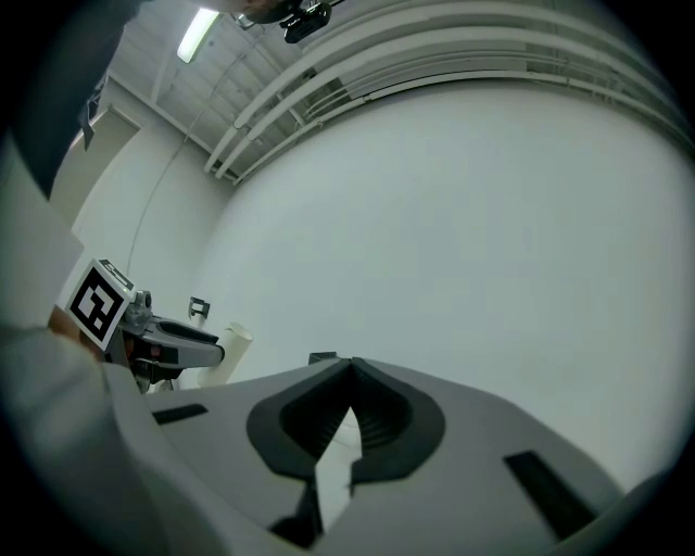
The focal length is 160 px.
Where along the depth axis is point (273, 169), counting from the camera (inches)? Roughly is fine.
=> 47 in
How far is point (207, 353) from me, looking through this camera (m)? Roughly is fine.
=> 0.14 m
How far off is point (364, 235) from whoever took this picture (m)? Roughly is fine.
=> 0.45 m
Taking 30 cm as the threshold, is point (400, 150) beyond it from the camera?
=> Yes
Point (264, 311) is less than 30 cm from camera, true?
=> No
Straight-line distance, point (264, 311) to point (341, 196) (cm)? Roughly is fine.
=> 50 cm
